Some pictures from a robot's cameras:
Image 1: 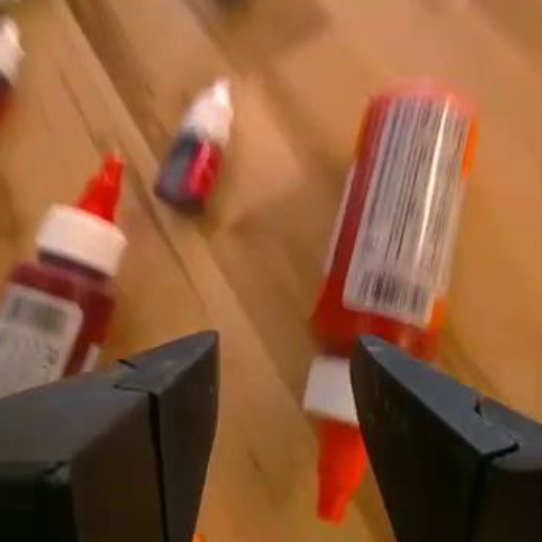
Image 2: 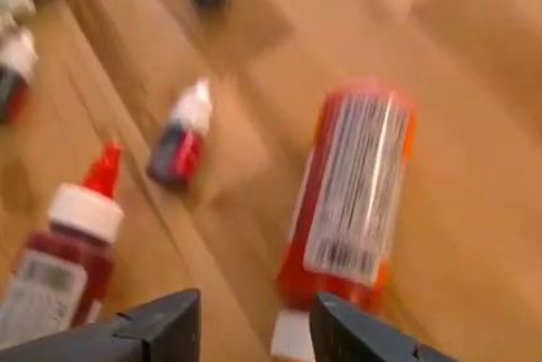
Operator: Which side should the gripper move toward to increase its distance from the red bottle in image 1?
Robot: right
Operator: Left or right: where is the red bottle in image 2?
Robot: left
